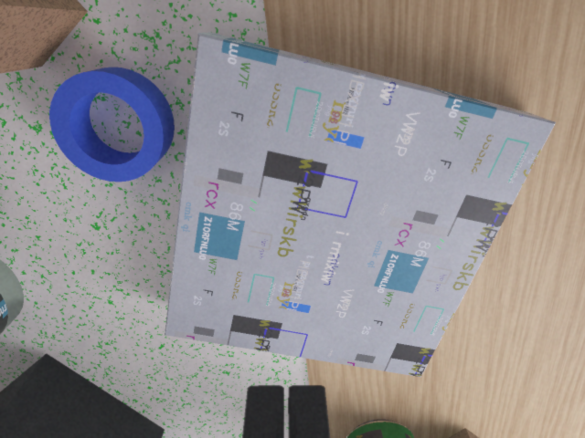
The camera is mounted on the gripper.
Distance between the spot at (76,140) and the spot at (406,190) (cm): 15.1
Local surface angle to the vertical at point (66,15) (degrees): 0
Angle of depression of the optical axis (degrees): 64
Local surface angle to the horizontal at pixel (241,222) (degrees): 0
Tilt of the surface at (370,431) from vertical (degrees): 0
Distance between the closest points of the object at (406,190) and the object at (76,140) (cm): 1.1
